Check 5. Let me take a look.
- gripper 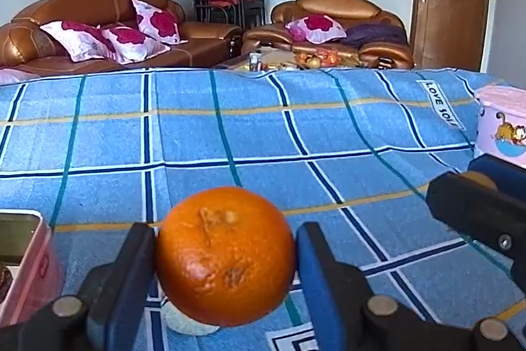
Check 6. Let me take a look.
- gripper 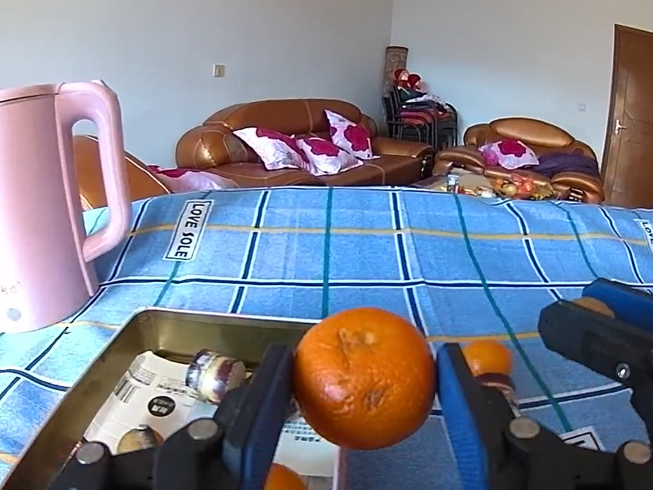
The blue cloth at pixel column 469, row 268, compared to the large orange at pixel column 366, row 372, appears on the right side in the image.
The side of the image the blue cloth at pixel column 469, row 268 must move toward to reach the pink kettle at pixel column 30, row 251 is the left.
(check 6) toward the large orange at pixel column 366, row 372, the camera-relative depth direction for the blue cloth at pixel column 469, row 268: closer
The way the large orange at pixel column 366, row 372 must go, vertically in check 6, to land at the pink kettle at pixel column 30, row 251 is up.
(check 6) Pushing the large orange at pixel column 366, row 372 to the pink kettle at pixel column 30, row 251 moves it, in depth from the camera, farther
